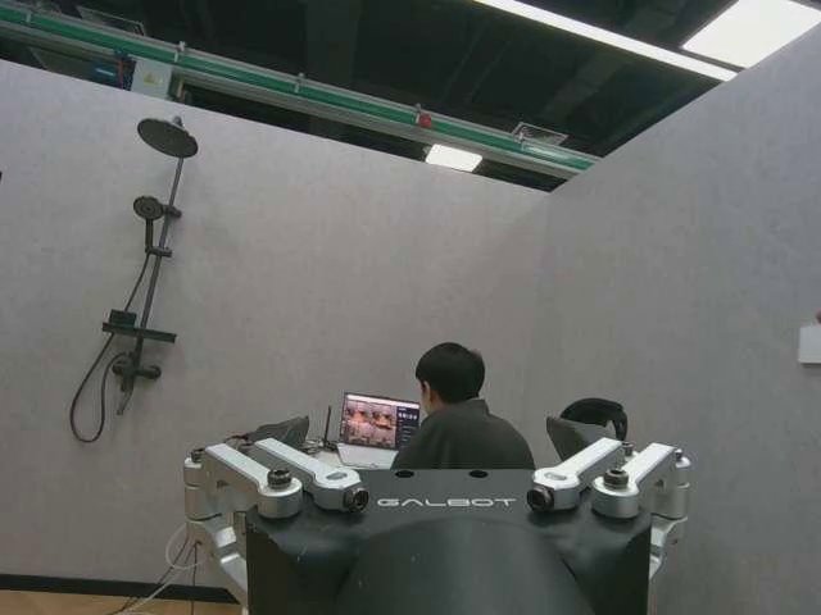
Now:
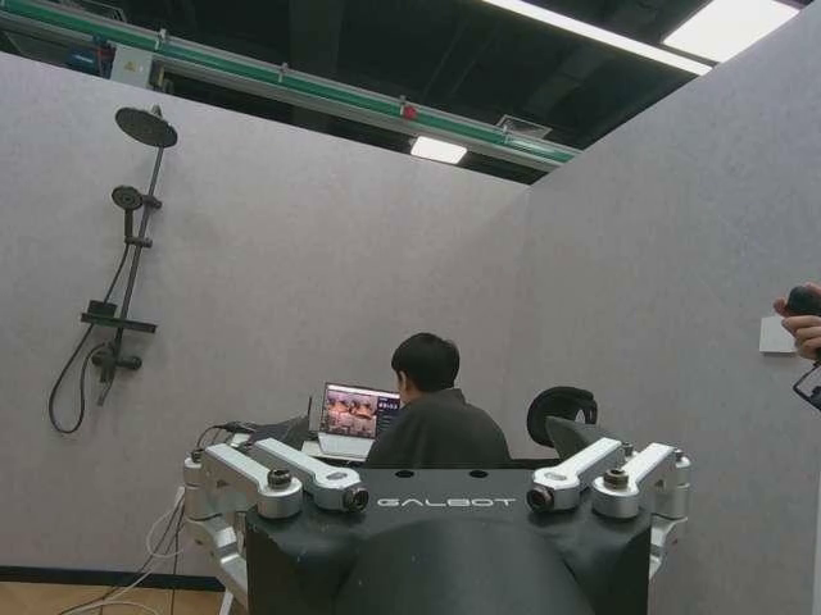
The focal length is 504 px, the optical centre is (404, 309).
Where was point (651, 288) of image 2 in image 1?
[678, 297]
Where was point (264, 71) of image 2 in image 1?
[281, 81]
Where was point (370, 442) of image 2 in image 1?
[392, 453]
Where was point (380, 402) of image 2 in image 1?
[399, 413]
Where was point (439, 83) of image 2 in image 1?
[454, 92]
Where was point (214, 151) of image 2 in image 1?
[234, 161]
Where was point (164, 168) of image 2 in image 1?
[184, 178]
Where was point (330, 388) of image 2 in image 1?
[349, 398]
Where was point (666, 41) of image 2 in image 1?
[686, 46]
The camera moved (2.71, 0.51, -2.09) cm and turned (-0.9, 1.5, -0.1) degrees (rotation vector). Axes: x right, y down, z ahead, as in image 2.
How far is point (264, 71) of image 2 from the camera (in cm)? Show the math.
Match in image 1: (281, 81)
Lens distortion: small
With the camera's turn undone = (281, 81) rotated by (0.9, -1.5, 0.1) degrees = (266, 70)
Parallax in x = 266 - 264 = 2 px, too small to triangulate
Estimated depth ≈ 402.8 cm
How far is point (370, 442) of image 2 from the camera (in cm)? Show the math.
Match in image 1: (392, 453)
Lens distortion: small
With the camera's turn undone = (392, 453) rotated by (0.9, -1.5, 0.1) degrees = (379, 445)
Parallax in x = 379 - 370 = 9 px, too small to triangulate
Estimated depth ≈ 213.6 cm
